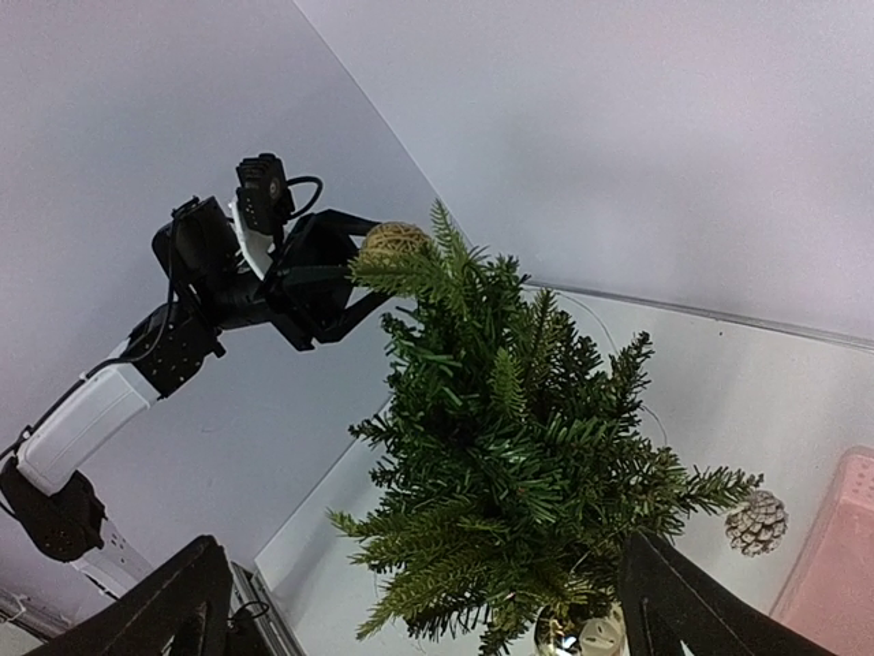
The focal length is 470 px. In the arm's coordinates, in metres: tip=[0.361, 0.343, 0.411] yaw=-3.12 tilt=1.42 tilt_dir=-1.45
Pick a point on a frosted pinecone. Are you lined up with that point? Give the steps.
Frosted pinecone: pixel (757, 525)
Going straight down, the gripper lands: below the image
Offset right in the image ≈ 0.101 m
Offset up in the image ≈ 0.060 m
Image right, in the arm's axes = (cos(yaw), sin(yaw)) = (cos(-3.12), sin(-3.12)) = (-1.000, -0.022)
Image up, in the arm's axes = (-sin(yaw), cos(yaw)) = (0.022, -1.000)
Move = offset right × image right + offset up × image up = 0.101 × (-1.000, -0.022) + 0.060 × (0.022, -1.000) = (-0.100, -0.062) m
Goal = tip + move = (0.361, 0.343) + (-0.100, -0.062) = (0.261, 0.281) m
Length of the move = √((-0.100)² + (-0.062)²) = 0.118 m
Lined up (within 0.02 m)? 0.118 ≥ 0.02, so no
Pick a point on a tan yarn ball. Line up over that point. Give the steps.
Tan yarn ball: pixel (389, 239)
Going straight down, the gripper lands: below the image
Offset right in the image ≈ -0.041 m
Offset up in the image ≈ 0.245 m
Image right, in the arm's axes = (cos(yaw), sin(yaw)) = (cos(-3.12), sin(-3.12)) = (-1.000, -0.022)
Image up, in the arm's axes = (-sin(yaw), cos(yaw)) = (0.022, -1.000)
Move = offset right × image right + offset up × image up = -0.041 × (-1.000, -0.022) + 0.245 × (0.022, -1.000) = (0.046, -0.244) m
Goal = tip + move = (0.361, 0.343) + (0.046, -0.244) = (0.407, 0.099) m
Length of the move = √(0.046² + (-0.244)²) = 0.248 m
Already lined up (within 0.02 m)? 0.248 ≥ 0.02, so no
